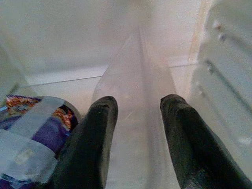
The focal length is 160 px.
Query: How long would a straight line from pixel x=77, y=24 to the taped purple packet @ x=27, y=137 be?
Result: 162mm
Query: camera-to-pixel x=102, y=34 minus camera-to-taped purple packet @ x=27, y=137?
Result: 83mm
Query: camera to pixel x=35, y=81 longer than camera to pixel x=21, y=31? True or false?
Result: True
